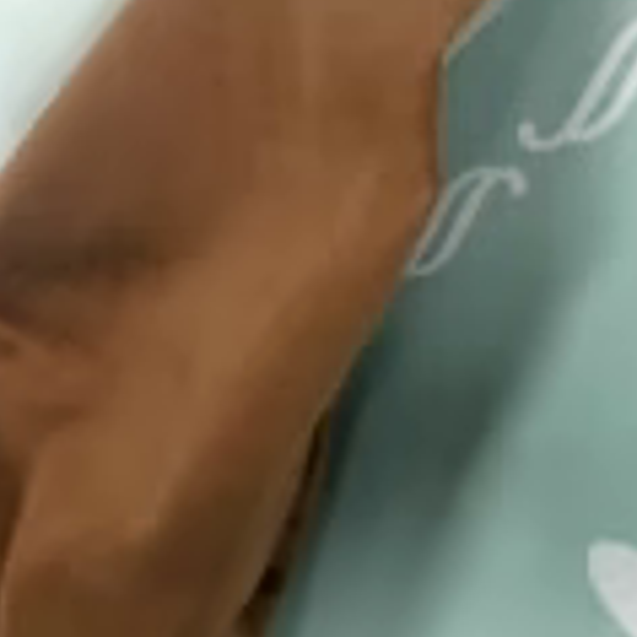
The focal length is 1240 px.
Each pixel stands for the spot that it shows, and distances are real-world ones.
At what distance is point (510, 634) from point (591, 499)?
0.102 feet

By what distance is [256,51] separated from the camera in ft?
0.705

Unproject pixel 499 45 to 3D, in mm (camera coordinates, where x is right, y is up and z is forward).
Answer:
(28, 42, 201)

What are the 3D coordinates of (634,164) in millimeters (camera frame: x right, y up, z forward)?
(48, 23, 194)

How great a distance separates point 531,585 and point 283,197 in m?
0.081

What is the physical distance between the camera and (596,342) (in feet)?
0.660

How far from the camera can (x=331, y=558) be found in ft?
0.770

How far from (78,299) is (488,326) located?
80 mm

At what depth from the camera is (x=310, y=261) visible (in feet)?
0.704

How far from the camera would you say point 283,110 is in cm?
21.6

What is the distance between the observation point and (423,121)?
0.205 metres

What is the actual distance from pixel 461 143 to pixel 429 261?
0.020 meters

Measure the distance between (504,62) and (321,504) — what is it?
8.7cm

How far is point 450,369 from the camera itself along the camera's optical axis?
0.215 m

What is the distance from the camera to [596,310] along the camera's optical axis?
20.1cm

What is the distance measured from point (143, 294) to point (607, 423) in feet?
0.292

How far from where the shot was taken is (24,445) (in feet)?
0.805

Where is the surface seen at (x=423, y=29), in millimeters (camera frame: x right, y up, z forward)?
(17, 45, 203)
